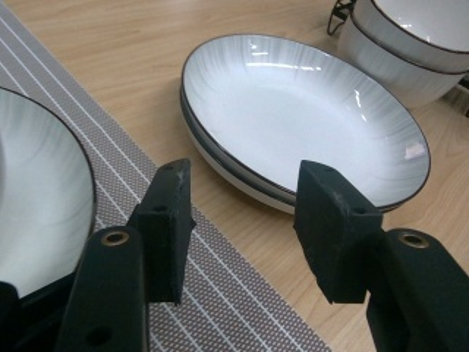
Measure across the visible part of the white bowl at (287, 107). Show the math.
Actual size: about 17.0 cm
Edge pixels: (184, 74), (427, 175)
Size in the image = sqrt((427 - 184)^2 + (175 - 74)^2) = 263 px
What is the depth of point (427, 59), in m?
0.245
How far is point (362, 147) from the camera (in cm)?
24.9
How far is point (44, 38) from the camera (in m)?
0.273
